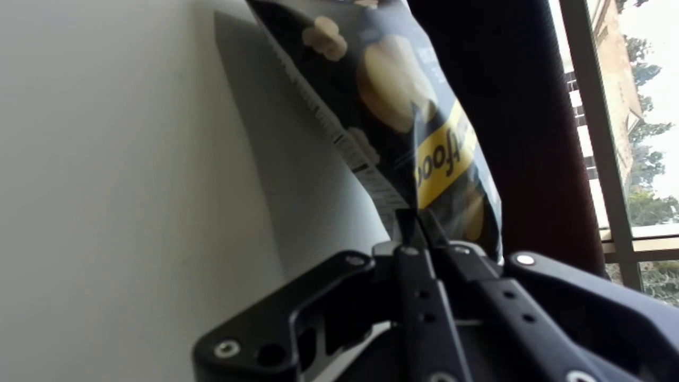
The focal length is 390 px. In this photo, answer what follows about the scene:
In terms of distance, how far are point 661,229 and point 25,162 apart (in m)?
1.60

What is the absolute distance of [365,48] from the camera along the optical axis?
0.511 feet

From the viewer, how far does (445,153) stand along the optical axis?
0.559 ft

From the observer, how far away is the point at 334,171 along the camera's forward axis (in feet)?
0.73

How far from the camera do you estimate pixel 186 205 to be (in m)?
0.14

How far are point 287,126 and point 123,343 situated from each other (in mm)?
117

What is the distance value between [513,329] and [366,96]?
10.1 cm

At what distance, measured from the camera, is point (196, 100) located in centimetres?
15.3

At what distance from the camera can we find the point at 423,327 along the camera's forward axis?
8.3cm

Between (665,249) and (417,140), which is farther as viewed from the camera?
(665,249)

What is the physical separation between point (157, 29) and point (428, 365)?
14.5 cm

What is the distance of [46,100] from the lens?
11.2 cm

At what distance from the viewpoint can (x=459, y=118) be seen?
0.598 feet

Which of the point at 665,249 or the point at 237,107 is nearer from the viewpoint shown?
the point at 237,107

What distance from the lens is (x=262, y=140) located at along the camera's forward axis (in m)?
0.18

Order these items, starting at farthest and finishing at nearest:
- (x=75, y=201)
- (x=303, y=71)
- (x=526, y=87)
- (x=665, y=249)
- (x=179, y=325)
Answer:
(x=665, y=249), (x=526, y=87), (x=303, y=71), (x=179, y=325), (x=75, y=201)

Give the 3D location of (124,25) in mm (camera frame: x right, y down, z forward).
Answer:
(-75, -57, 134)

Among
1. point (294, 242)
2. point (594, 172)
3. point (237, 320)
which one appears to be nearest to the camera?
point (237, 320)

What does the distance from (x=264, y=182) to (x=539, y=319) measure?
0.409 ft

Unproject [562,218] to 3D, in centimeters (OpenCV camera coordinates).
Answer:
(48.2, 5.7, 85.5)

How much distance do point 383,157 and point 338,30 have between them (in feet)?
0.17

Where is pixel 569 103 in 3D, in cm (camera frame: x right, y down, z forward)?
(43.1, -16.9, 73.9)

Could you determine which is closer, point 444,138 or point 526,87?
point 444,138
